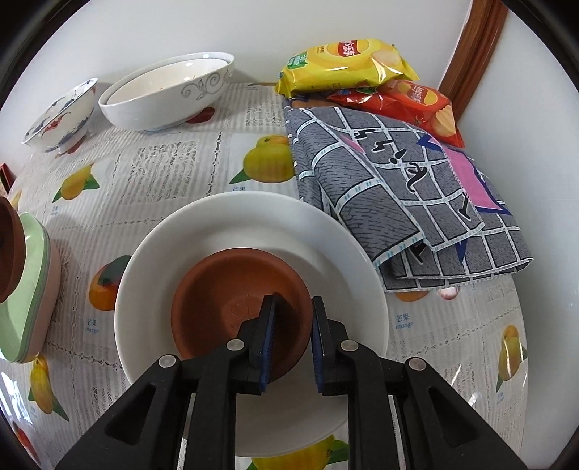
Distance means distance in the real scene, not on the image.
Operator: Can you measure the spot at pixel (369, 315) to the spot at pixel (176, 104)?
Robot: Approx. 0.26 m.
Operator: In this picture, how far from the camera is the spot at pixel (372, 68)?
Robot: Approx. 0.19 m.
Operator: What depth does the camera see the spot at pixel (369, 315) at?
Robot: Approx. 0.09 m.
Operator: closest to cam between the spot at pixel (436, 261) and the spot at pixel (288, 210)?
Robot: The spot at pixel (288, 210).
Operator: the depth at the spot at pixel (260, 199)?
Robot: Approx. 0.11 m.
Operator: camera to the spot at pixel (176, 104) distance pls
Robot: Approx. 0.18 m.
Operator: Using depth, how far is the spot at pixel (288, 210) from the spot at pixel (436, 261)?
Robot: Approx. 0.13 m.
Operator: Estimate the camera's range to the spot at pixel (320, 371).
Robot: Approx. 0.06 m.
